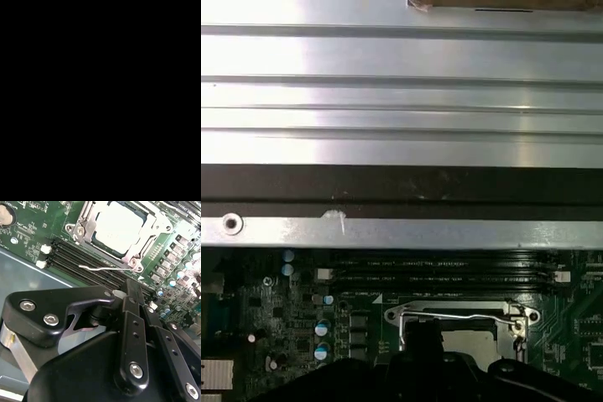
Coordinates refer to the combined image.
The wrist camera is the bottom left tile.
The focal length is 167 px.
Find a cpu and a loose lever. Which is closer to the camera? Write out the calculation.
Cpu: pixel (118, 225), depth ≈ 17.4 cm
Loose lever: pixel (104, 268), depth ≈ 20.8 cm
Compare the depths: 17.4 < 20.8
Closer: cpu
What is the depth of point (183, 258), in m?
0.199
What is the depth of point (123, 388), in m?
0.059
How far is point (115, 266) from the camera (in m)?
0.208
